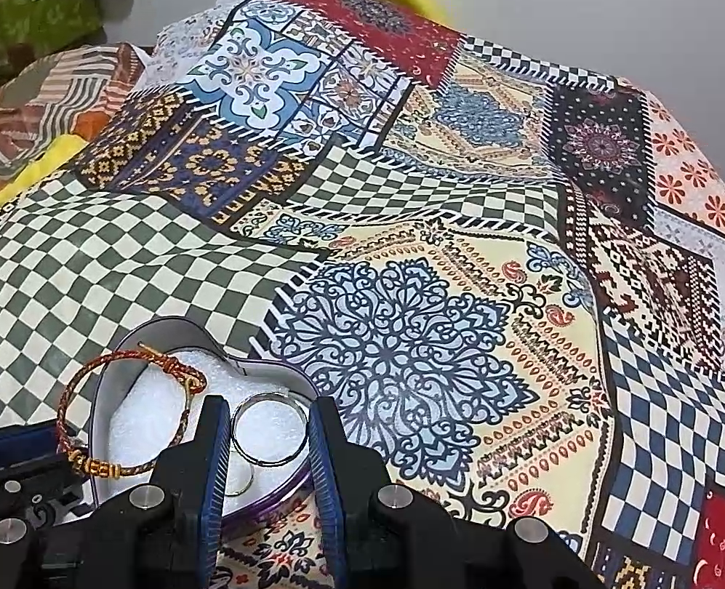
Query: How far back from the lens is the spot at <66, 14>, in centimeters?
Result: 103.8 cm.
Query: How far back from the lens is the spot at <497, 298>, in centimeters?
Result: 23.9 cm.
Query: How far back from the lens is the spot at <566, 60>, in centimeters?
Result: 106.3 cm.
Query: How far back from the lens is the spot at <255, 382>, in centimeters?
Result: 18.2 cm.
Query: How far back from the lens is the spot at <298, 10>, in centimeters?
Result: 43.8 cm.
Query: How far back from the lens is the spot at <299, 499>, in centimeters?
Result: 17.1 cm.
